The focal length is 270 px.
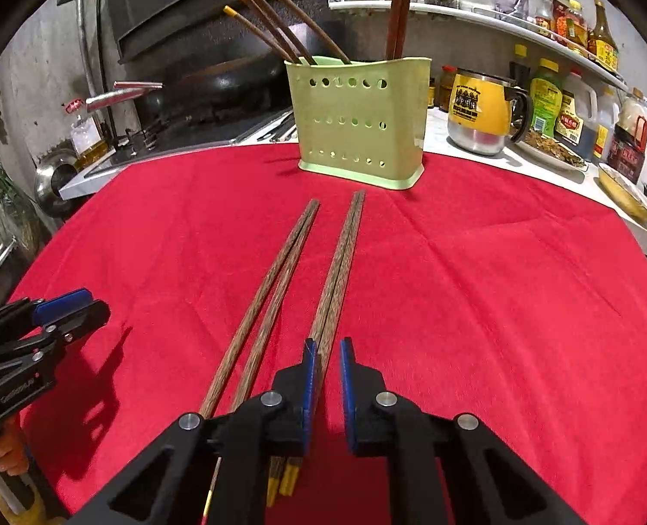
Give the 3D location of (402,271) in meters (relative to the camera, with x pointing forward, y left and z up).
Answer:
(0.177, -0.054, -0.006)

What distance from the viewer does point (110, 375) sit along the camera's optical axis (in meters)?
0.13

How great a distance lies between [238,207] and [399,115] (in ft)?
0.58

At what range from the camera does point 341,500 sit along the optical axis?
3.27 inches

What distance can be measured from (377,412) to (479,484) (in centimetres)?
3.8

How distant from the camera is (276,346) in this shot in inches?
5.73

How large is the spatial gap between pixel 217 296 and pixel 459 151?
0.39 metres

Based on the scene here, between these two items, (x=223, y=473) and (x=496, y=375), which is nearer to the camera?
(x=223, y=473)

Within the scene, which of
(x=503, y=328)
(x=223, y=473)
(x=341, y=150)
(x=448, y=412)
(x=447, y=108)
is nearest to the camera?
(x=223, y=473)

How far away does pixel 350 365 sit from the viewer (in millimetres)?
96

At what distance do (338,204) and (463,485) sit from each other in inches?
9.02

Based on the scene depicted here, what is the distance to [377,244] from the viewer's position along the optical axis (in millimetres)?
200

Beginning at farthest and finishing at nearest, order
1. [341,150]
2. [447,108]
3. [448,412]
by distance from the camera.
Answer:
[447,108]
[341,150]
[448,412]

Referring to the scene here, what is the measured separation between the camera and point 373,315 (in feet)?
0.51

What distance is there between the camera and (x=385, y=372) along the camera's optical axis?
12.9 centimetres

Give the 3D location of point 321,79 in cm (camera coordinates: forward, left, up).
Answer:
(21.2, 0.3, 17.7)

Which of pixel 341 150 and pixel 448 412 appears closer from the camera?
pixel 448 412

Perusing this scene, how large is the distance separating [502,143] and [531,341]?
0.33 meters

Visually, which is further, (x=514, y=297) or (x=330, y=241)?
(x=330, y=241)

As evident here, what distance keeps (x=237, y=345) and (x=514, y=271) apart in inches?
8.01

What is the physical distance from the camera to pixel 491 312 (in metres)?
0.15

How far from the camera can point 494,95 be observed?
0.26m

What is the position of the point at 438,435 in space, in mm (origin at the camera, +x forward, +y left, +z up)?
(60, -33, -49)
